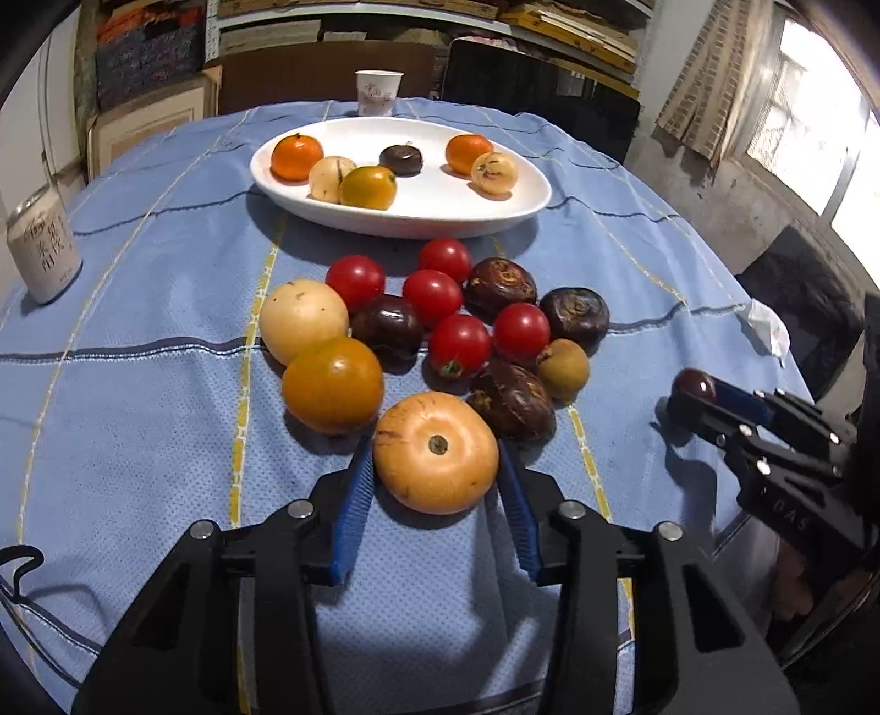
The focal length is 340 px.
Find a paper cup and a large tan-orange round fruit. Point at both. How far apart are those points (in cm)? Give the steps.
Paper cup: at (377, 85), depth ≈ 37.9 cm
Large tan-orange round fruit: at (435, 450), depth ≈ 10.7 cm
Difference across the image ≈ 45.6 cm
Depth difference = 37.9 − 10.7 = 27.2 cm
Distance = √(difference across the image² + depth difference²) = √(45.6² + 27.2²) = 53.1 cm
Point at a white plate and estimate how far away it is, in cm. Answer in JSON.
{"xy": [435, 202], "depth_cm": 25.3}
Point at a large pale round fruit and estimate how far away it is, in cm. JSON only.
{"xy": [303, 314], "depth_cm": 13.2}
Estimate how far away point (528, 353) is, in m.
0.159
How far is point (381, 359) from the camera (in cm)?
16.0
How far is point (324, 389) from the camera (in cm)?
11.1
